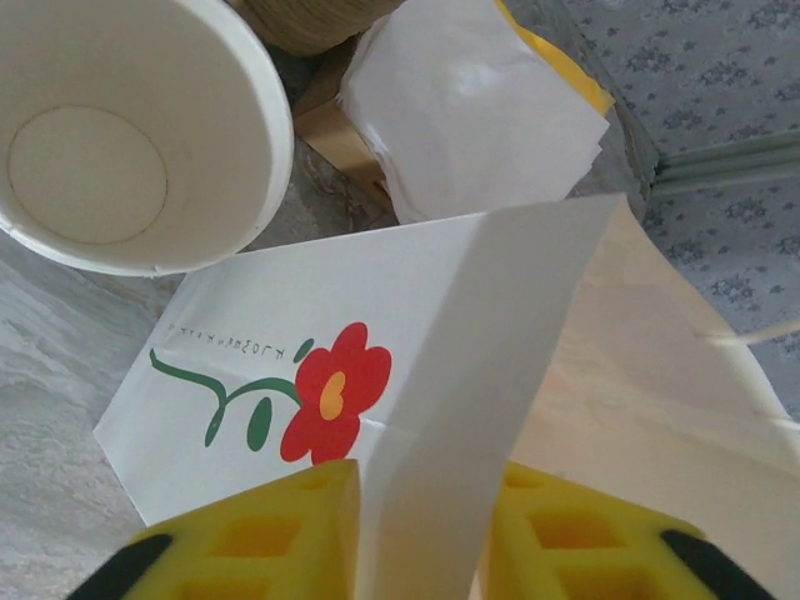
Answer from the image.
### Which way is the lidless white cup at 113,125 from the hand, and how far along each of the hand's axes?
left by 136 mm, then up by 49 mm, then forward by 162 mm

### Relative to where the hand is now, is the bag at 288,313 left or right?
left

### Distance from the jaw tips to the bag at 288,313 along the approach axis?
79 mm

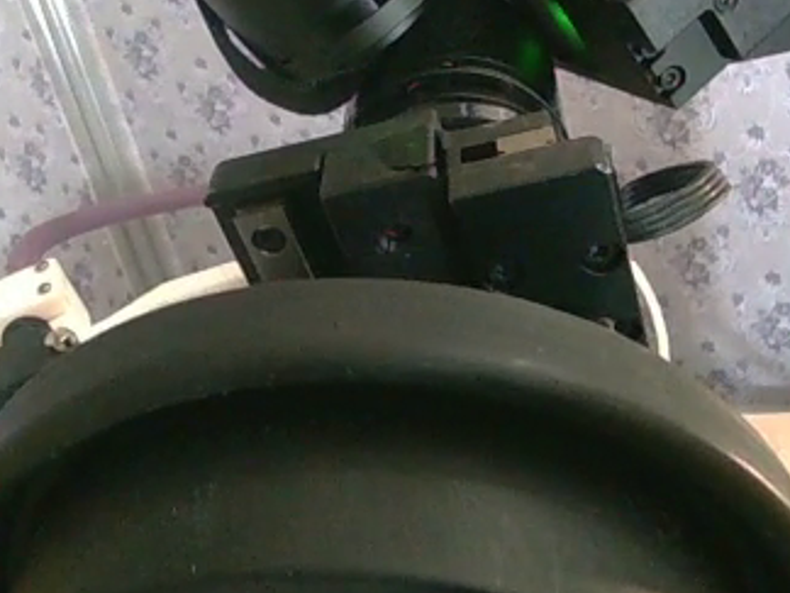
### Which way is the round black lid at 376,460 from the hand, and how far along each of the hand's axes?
right by 3 mm, then up by 23 mm, then back by 16 mm

